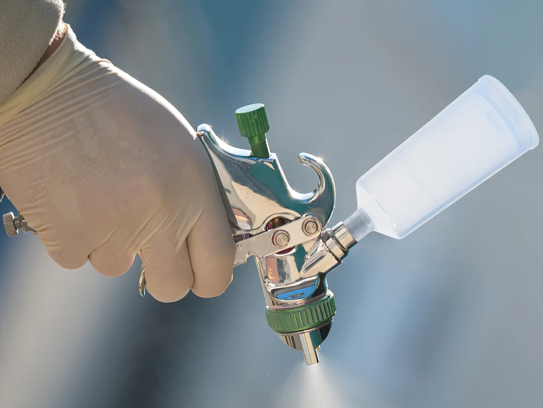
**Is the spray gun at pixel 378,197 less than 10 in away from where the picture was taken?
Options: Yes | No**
No

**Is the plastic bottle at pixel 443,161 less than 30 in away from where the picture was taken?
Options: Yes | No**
Yes

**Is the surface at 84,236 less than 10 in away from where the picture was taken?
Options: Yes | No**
No

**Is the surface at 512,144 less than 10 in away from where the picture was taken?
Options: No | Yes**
No

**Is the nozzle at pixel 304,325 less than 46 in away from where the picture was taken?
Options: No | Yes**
Yes

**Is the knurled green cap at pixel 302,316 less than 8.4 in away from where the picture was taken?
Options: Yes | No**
No

